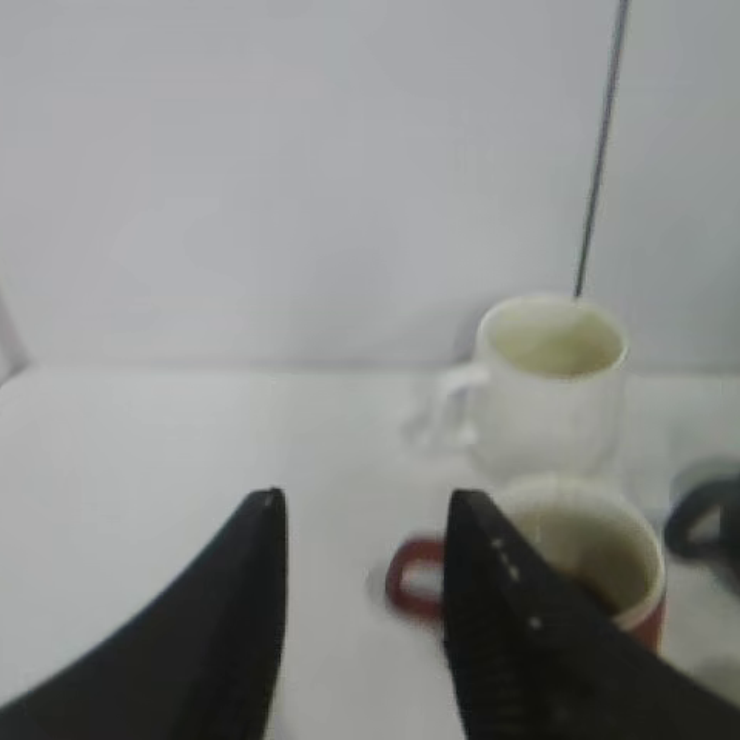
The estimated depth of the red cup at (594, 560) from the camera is 35.1 cm.
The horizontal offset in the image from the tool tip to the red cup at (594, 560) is 10.9 cm to the right.
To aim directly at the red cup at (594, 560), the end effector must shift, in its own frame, down.
